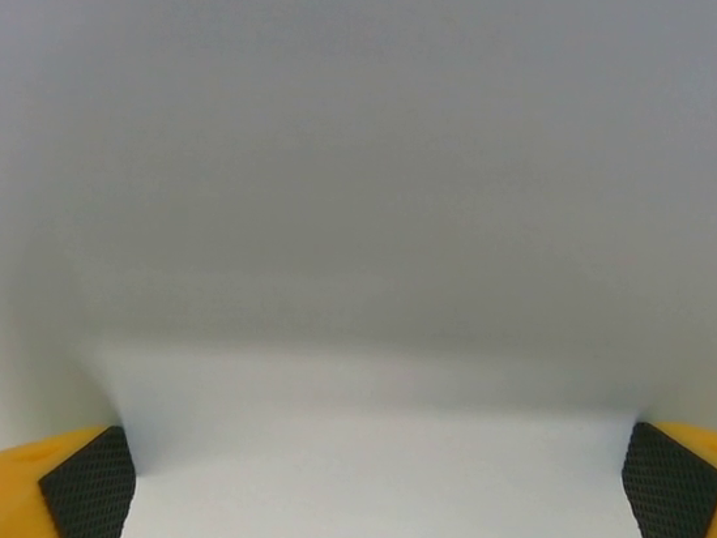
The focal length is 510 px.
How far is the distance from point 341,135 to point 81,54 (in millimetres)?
34

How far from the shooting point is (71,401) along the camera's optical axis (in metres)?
0.090

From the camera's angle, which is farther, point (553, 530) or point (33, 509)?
point (553, 530)

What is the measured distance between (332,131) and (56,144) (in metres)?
0.038

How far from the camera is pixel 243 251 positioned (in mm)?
76

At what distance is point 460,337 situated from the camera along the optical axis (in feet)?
0.267

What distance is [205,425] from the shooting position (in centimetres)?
9.1

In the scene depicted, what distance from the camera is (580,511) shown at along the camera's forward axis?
0.098 metres

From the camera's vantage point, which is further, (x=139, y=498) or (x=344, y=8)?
(x=139, y=498)

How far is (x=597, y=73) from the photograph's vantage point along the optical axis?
63mm

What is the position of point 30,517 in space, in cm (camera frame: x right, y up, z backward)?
(-4.3, -3.3, -6.9)

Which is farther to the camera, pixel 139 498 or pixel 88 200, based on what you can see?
pixel 139 498

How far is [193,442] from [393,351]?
0.133ft

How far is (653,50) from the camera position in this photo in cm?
6.2

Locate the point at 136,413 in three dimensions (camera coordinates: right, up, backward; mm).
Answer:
(-39, -25, -90)

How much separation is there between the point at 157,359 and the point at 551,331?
0.209 ft

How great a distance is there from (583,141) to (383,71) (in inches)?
1.11

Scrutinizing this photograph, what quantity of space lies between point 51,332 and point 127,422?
0.021m

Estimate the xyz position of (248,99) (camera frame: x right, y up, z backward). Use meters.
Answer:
(-0.014, 0.022, -0.066)

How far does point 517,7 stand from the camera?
0.198ft

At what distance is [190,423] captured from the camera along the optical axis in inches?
3.59
